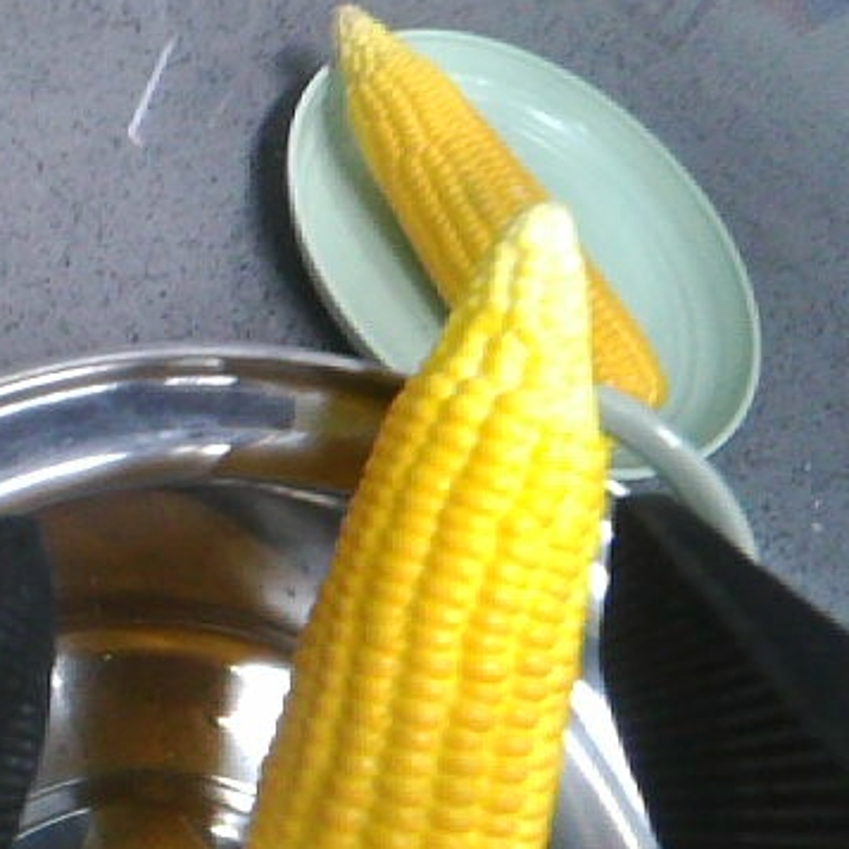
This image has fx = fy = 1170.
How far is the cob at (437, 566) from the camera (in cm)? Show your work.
True size ~ 4.0 cm
Edge pixels: (340, 542), (587, 605)
Size in pixels = sqrt((587 - 340)**2 + (605 - 542)**2) = 255 px
Distance = focal length * true size / size in pixels = 1170 * 4.0 / 255 = 18.4 cm
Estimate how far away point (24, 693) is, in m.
0.106
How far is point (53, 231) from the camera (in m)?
0.363
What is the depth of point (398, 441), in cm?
18.8
